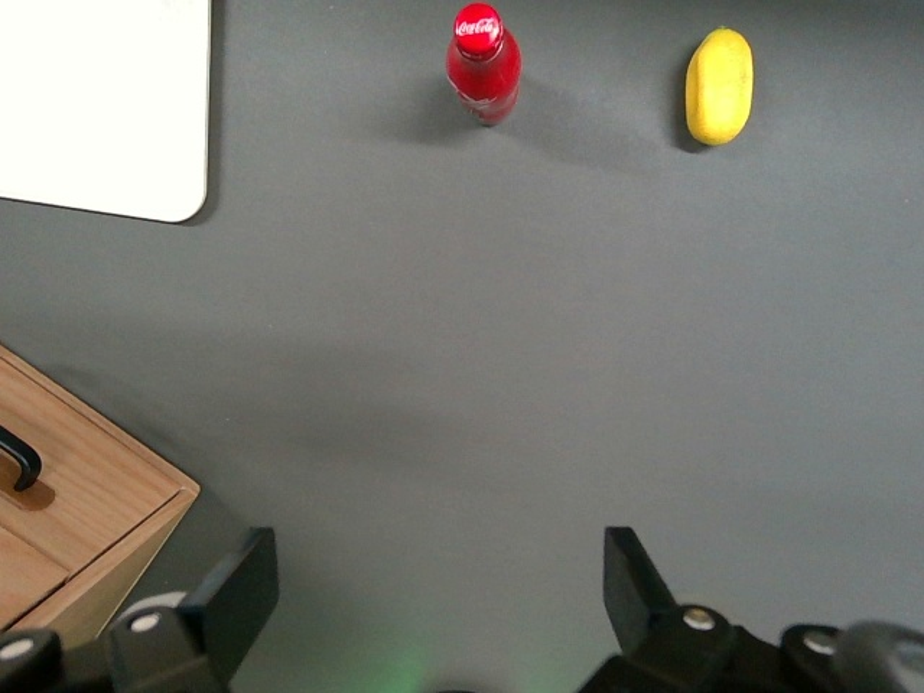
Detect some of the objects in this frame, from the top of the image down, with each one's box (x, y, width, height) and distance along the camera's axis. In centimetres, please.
white rectangular board: [0, 0, 211, 222]; 50.1 cm
red Coca-Cola bottle: [446, 3, 75, 123]; 32.0 cm
yellow mango: [686, 27, 68, 119]; 42.9 cm
wooden drawer box: [0, 346, 199, 299]; 48.8 cm

